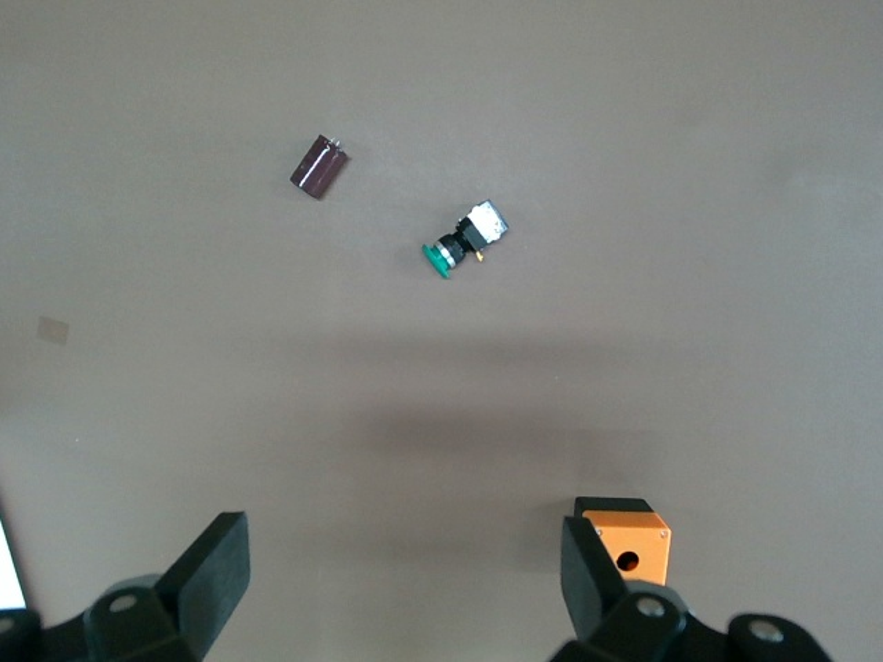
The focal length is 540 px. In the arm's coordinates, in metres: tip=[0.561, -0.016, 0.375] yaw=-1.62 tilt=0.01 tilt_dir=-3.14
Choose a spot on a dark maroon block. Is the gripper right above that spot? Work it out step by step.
Dark maroon block: pixel (323, 162)
Spot straight below the gripper: (430, 346)
Offset right in the image ≈ -0.095 m
Offset up in the image ≈ 0.176 m
Image right, in the arm's axes = (cos(yaw), sin(yaw)) = (cos(-1.62), sin(-1.62)) = (-0.049, -0.999)
Image up, in the arm's axes = (-sin(yaw), cos(yaw)) = (0.999, -0.049)
Move = offset right · image right + offset up · image up = -0.095 · (-0.049, -0.999) + 0.176 · (0.999, -0.049) = (0.180, 0.086) m
New position = tip + move = (0.561, -0.016) + (0.180, 0.086) = (0.741, 0.070) m
Distance to move = √(0.180² + 0.086²) = 0.199 m
Lined up (within 0.02 m)? 0.199 ≥ 0.02, so no
